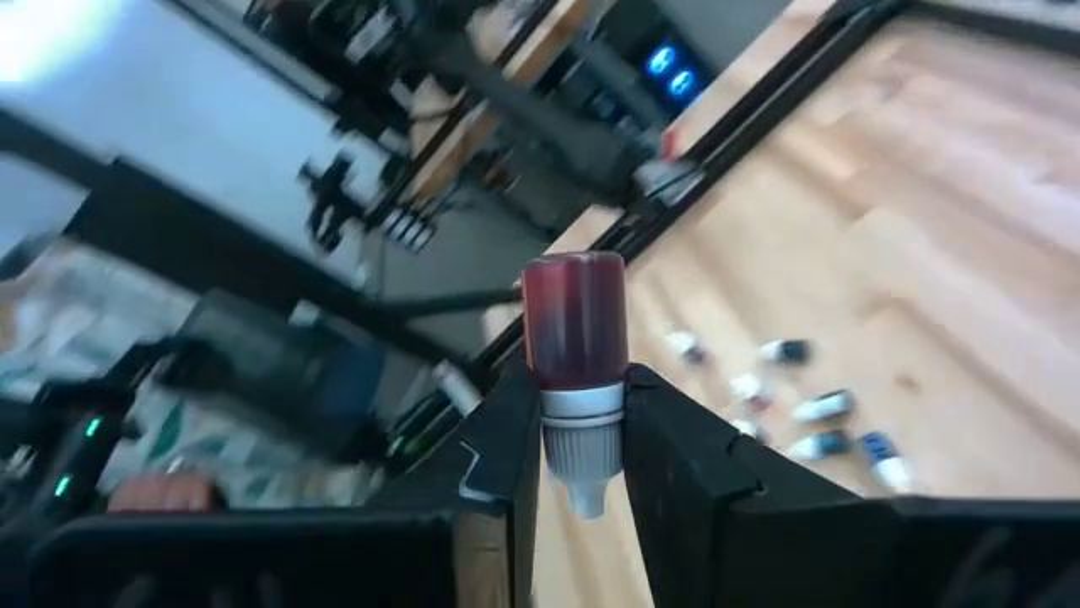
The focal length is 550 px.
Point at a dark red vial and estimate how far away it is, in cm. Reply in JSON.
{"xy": [571, 281], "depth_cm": 9.5}
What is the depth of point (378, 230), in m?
2.075
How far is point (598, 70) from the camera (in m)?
1.932
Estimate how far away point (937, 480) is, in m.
0.397
